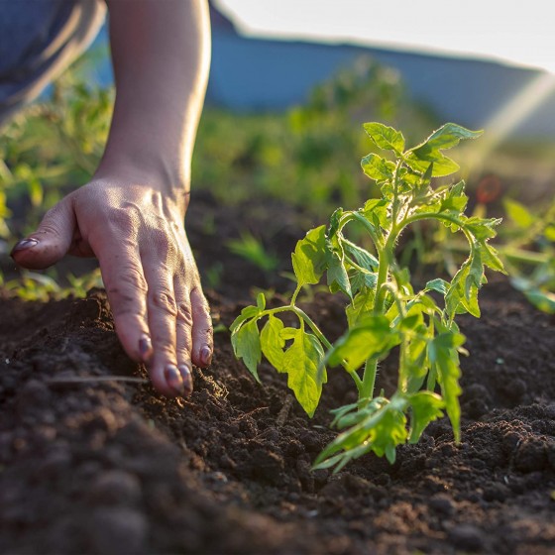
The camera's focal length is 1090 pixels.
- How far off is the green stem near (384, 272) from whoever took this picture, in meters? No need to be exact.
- 0.74 m.
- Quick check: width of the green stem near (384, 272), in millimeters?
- 8 mm.
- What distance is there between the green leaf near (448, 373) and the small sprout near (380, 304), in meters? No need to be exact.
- 0.10 m.
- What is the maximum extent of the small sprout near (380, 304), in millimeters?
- 249 mm.
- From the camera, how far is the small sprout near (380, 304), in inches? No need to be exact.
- 29 in.
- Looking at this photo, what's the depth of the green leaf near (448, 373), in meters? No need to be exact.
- 0.66 m.
